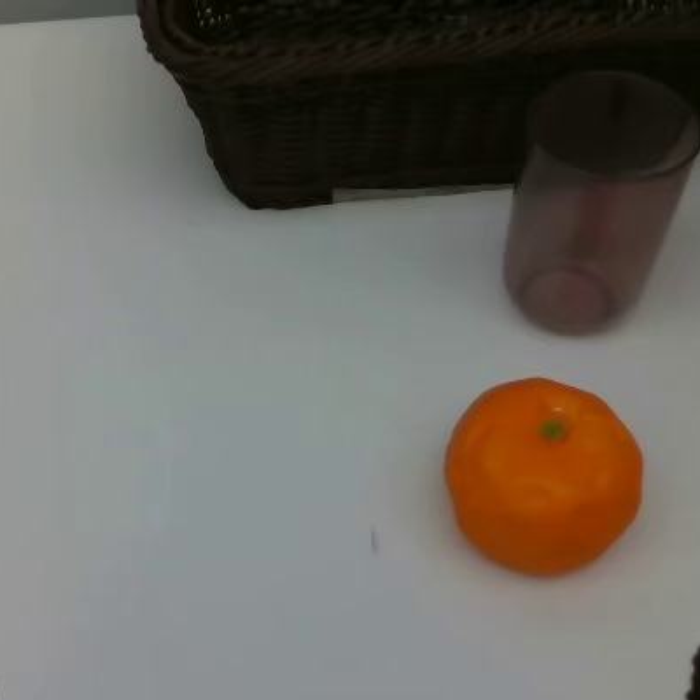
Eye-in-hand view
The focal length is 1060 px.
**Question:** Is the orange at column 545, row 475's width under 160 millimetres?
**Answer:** Yes

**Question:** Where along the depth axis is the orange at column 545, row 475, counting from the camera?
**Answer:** Its depth is about 392 millimetres.

